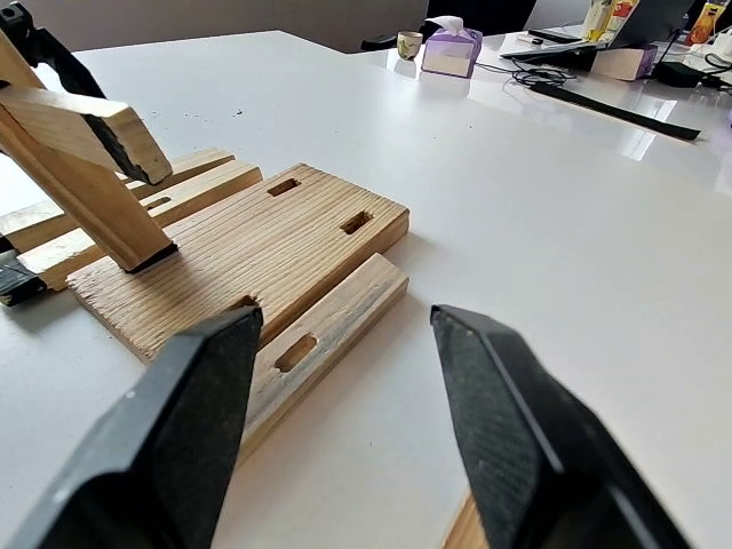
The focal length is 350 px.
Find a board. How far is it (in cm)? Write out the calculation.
Location: (276, 245)
Edges: (117, 334), (390, 200)
Apparent span = sqrt((390 - 117)**2 + (334 - 200)**2) = 304 px
Physical span ~ 20.2 cm
Depth = focal length * physical span / apparent span = 350 * 20.2 / 304 = 23.3 cm
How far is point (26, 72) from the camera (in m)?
0.163
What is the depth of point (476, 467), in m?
0.073
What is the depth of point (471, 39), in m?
0.666
